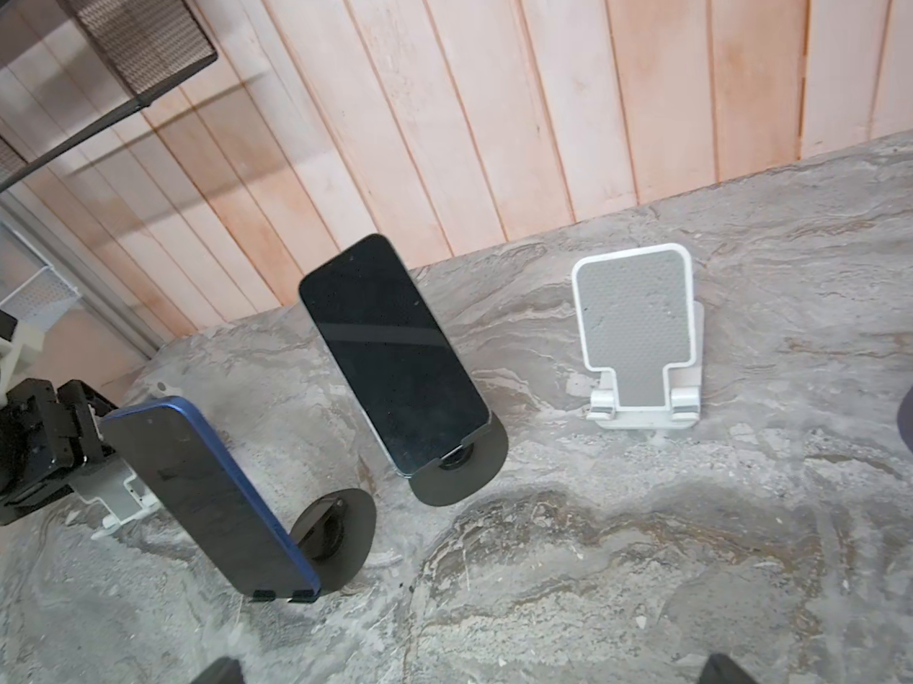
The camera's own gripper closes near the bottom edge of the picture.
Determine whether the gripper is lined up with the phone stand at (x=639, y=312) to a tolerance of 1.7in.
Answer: no
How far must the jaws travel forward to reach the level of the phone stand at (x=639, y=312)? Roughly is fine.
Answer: about 8in
